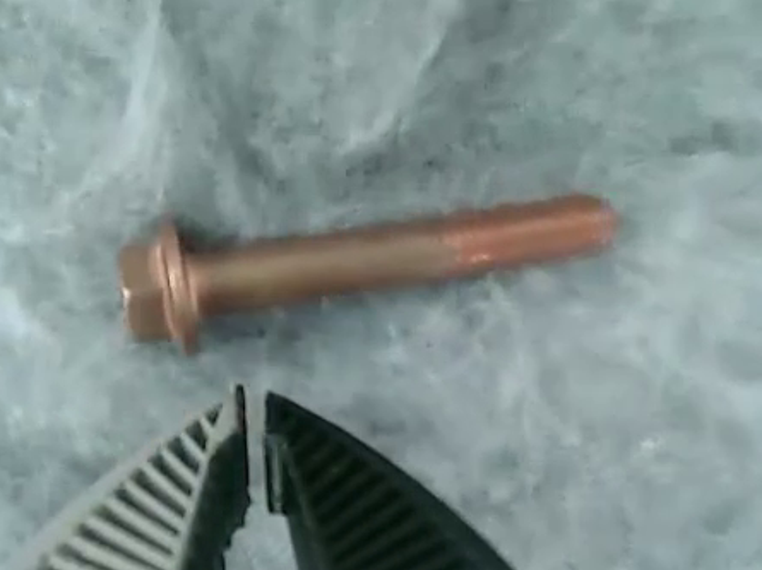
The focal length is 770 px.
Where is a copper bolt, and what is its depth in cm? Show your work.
Position in the image: (369, 264)
Opposite edges: (120, 289), (561, 259)
Size in pixels = √((561 - 120)² + (289 - 259)²) = 442 px
True size ≈ 7.1 cm
Depth = focal length × true size / size in pixels = 770 × 7.1 / 442 = 12.4 cm
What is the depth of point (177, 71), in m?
0.115
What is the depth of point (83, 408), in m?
0.131
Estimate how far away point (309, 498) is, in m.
0.106
